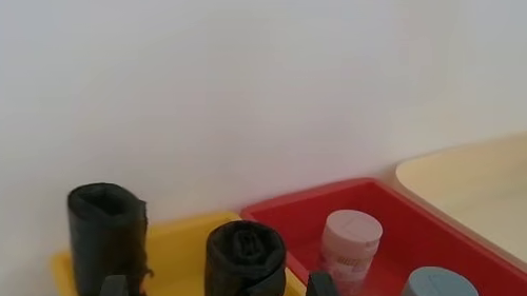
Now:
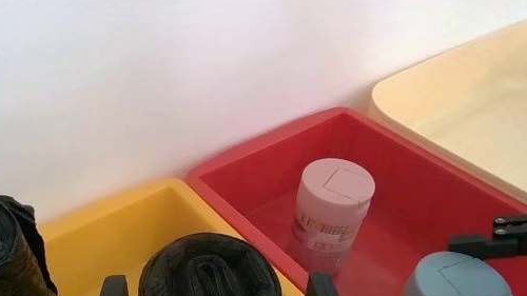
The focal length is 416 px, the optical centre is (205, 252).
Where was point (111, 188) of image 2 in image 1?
[184, 212]
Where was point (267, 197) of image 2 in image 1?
[302, 240]
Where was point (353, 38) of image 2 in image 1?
[381, 126]
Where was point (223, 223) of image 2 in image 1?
hidden
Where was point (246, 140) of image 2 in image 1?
[289, 193]
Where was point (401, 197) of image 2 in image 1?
[413, 251]
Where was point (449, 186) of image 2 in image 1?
[449, 243]
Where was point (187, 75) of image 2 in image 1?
[249, 139]
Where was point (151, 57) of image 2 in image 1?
[226, 125]
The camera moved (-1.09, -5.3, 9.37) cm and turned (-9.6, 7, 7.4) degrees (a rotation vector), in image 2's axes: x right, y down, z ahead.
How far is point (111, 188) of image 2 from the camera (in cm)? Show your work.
In image 1: (184, 212)
Lens distortion: small
Corrected for the turn = (184, 212) rotated by (9.6, -7, -7.4) degrees = (121, 145)
Disparity in y = 145 - 188 = -43 px
Pixels from centre = 145 - 252 = -107 px
Depth = (focal length * move down - pixels from centre * move ahead) / disparity = (416 * (-5.3) - (-107) * 9.37) / (-43) = (-2204.8 - (-1002.59)) / (-43) = -1202.21 / (-43) = 28.0 cm
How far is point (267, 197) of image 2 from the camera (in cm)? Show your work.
In image 1: (302, 240)
Lens distortion: small
Corrected for the turn = (302, 240) rotated by (9.6, -7, -7.4) degrees = (244, 161)
Disparity in y = 161 - 197 = -36 px
Pixels from centre = 161 - 252 = -91 px
Depth = (focal length * move down - pixels from centre * move ahead) / disparity = (416 * (-5.3) - (-91) * 9.37) / (-36) = (-2204.8 - (-852.67)) / (-36) = -1352.13 / (-36) = 37.6 cm
